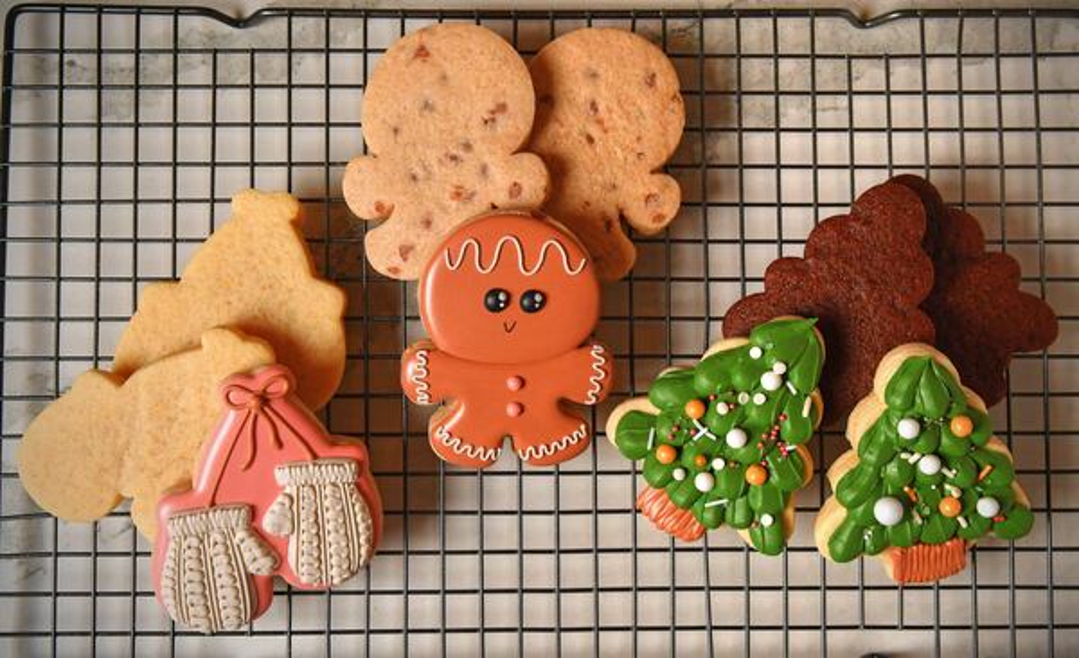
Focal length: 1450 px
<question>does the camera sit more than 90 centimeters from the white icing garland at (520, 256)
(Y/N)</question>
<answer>N</answer>
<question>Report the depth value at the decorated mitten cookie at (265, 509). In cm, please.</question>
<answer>49.2 centimeters</answer>
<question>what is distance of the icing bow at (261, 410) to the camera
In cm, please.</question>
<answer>48.8 centimeters</answer>
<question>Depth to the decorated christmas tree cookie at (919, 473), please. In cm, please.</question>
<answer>48.7 centimeters</answer>
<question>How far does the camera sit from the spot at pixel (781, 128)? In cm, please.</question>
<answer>53.8 centimeters</answer>
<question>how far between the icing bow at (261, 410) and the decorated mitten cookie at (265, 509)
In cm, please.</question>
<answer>3.4 centimeters</answer>
